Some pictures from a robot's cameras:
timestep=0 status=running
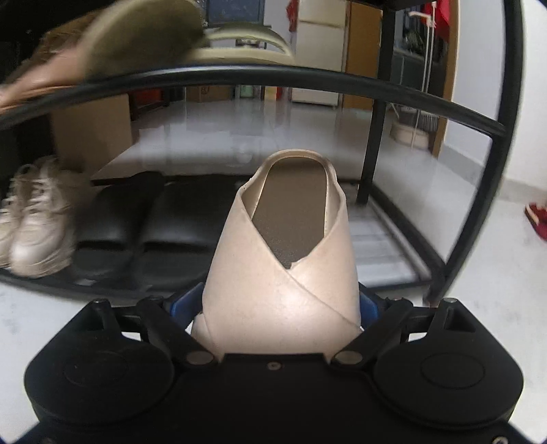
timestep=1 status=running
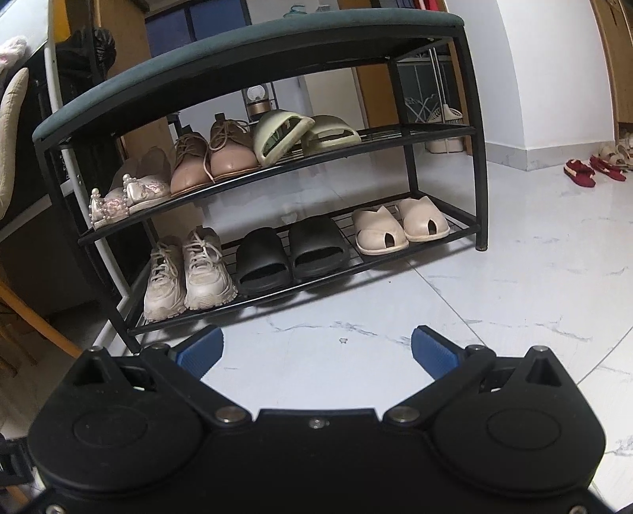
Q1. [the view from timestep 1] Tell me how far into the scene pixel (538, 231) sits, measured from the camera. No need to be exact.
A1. 62 cm.

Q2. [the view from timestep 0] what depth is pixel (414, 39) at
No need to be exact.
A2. 213 cm.

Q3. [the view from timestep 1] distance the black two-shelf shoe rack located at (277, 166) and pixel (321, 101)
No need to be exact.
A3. 251 cm.

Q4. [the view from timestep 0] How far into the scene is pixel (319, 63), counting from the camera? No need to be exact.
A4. 218 cm.

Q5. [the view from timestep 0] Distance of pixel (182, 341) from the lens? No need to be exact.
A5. 6 cm.

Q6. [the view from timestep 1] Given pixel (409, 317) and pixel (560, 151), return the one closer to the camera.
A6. Pixel (409, 317).

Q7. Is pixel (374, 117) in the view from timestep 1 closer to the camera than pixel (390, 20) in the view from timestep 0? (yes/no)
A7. No.

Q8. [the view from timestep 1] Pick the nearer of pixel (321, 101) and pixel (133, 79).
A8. Pixel (133, 79).

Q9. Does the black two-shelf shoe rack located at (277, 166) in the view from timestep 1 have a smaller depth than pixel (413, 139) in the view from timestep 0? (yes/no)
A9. Yes.

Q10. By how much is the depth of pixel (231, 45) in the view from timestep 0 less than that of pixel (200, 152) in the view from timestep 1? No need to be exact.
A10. 36 cm.

